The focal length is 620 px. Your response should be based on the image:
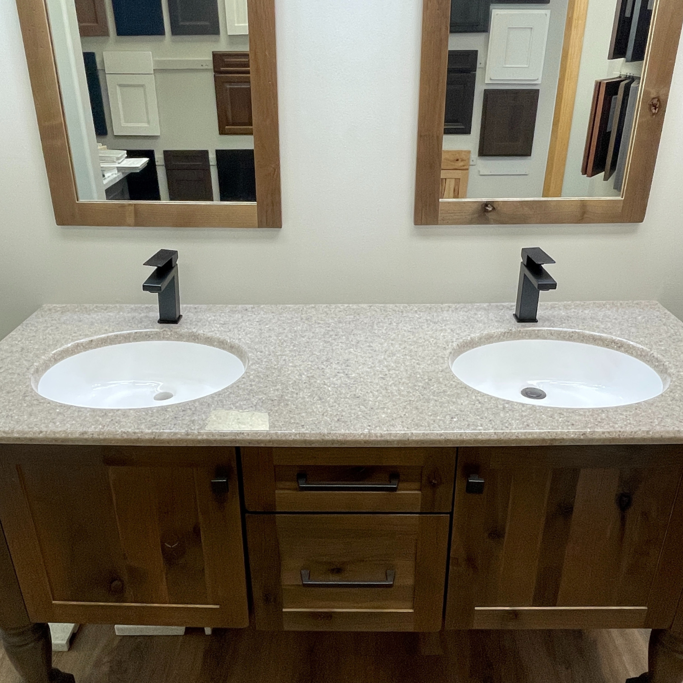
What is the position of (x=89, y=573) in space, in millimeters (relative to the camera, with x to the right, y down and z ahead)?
(-478, 439, 1170)

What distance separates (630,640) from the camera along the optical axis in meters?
1.60

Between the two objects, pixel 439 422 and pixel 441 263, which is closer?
pixel 439 422

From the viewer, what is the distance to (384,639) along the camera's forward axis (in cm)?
161

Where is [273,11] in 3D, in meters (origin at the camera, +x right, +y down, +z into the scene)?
(-0.14, -0.67, 1.25)

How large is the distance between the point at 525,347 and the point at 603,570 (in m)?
0.49

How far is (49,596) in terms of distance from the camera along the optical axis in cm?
120

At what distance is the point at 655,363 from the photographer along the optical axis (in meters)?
1.26

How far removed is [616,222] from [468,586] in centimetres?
89

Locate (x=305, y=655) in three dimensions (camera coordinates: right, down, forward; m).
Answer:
(-0.09, 0.80, 1.57)

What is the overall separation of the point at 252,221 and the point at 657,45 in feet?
3.10

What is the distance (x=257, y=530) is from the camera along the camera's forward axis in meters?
1.13

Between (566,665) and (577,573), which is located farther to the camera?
(566,665)

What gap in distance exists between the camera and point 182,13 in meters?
1.26

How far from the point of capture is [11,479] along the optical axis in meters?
1.08

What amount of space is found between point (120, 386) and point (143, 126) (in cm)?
57

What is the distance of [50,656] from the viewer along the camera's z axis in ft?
4.33

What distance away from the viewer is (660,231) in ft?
4.81

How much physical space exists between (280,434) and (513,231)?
79 cm

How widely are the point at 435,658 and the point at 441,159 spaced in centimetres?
122

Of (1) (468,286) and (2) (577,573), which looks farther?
(1) (468,286)

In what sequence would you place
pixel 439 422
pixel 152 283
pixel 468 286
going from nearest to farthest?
pixel 439 422 < pixel 152 283 < pixel 468 286

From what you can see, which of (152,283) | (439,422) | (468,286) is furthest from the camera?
(468,286)
